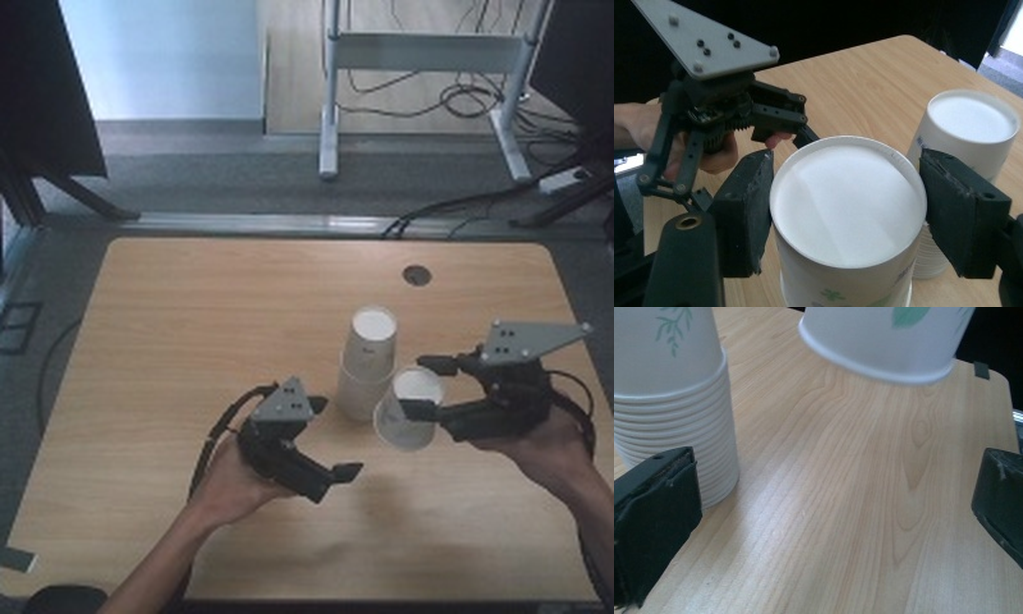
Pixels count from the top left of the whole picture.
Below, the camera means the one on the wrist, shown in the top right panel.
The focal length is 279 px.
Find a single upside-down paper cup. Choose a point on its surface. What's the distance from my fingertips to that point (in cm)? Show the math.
Where the fingertips would meet: at (843, 169), depth ≈ 11.2 cm
Single upside-down paper cup: at (845, 224), depth ≈ 8.0 cm
Ahead = object depth - fingertip depth = 8.0 - 11.2 = -3.2 cm
Right of the fingertips ≈ -0.2 cm
Down from the fingertips ≈ 1.4 cm
Distance = sqrt(ahead^2 + right^2 + down^2) = sqrt((-3.2)^2 + (-0.2)^2 + 1.4^2) = 3.5 cm
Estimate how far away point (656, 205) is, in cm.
34.8
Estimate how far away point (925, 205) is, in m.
0.082
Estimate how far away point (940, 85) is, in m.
0.512
